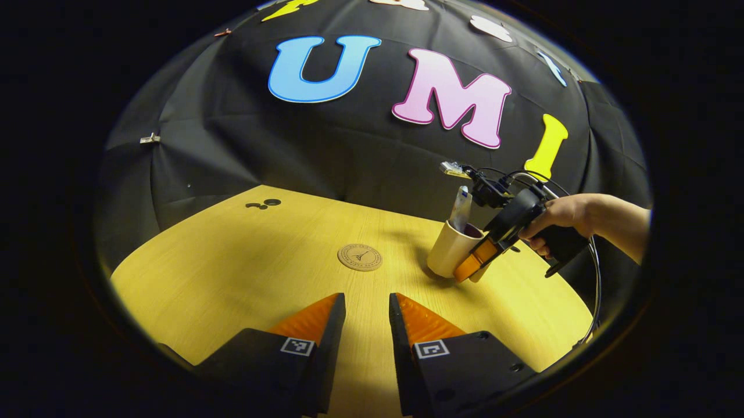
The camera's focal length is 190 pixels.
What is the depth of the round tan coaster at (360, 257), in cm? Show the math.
Physical span ~ 9.2 cm
Edges: (337, 257), (382, 257)
Span in pixels = 382 - 337 = 45 px
Distance from the camera = focal length * physical span / span in pixels = 190 * 9.2 / 45 = 38.8 cm
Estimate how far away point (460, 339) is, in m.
0.068
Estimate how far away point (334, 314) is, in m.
0.108
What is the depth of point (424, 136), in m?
0.471
